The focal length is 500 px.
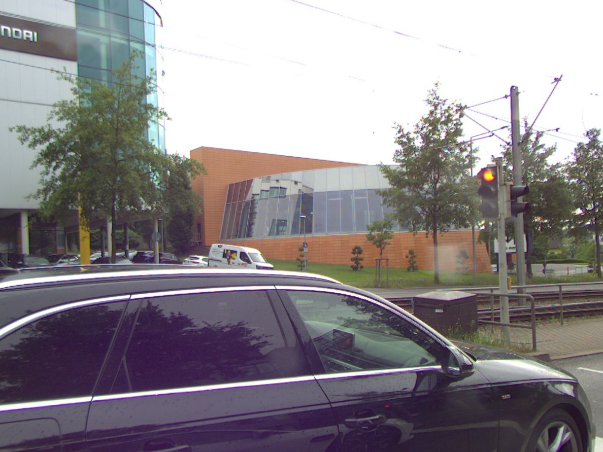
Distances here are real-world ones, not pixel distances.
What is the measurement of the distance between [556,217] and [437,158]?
13.4 m

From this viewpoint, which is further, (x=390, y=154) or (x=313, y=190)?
(x=313, y=190)

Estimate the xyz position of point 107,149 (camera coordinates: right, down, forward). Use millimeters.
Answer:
(-8695, -3311, 21793)

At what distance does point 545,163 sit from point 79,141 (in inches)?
1516

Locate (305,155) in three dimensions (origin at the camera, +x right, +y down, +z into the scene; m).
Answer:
(0.36, -9.89, 74.86)

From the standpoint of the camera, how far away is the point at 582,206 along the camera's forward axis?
5198 centimetres

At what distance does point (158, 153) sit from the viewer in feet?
82.0

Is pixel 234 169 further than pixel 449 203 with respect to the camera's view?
Yes

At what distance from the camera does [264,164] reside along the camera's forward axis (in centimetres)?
6966

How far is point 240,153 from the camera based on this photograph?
66.8m

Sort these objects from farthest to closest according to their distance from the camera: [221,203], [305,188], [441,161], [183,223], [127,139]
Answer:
[221,203]
[183,223]
[305,188]
[441,161]
[127,139]

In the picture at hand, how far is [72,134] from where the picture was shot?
23.1 meters

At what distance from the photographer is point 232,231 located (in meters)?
65.1

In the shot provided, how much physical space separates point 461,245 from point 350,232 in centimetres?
1255

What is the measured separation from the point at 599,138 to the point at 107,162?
48535 millimetres

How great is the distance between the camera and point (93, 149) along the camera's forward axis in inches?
910

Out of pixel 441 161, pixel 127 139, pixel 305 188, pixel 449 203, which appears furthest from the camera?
pixel 305 188

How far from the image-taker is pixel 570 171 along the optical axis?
52420mm

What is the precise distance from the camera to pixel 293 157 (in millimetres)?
73340

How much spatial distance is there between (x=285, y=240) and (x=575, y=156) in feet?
98.1

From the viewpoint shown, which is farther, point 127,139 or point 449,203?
point 449,203

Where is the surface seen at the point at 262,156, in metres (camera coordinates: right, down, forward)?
(-5.54, -9.21, 69.37)

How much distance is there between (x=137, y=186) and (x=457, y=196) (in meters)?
22.8
